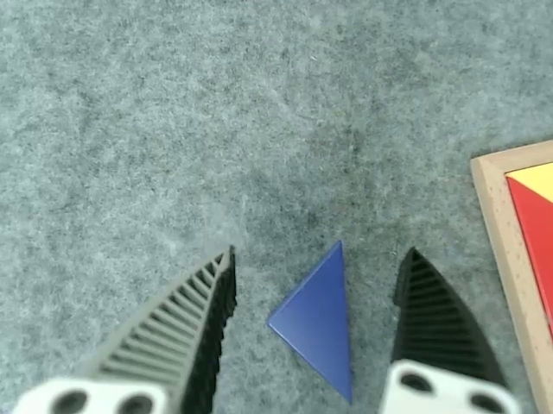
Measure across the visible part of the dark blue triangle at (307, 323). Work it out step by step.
Actual span ≈ 3.4 cm
Edge pixels: (269, 325), (348, 321)
Span in the image = √((348 - 269)² + (325 - 321)²) = 79 px
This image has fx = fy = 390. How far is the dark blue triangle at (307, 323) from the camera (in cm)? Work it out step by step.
Depth = focal length × actual span / span in the image = 390 × 3.4 / 79 = 16.8 cm
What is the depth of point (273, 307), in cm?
17.4
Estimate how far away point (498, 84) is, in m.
0.190
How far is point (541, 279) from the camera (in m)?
0.170
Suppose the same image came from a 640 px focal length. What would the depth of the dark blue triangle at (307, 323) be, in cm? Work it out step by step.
Depth = focal length × actual span / span in the image = 640 × 3.4 / 79 = 27.5 cm
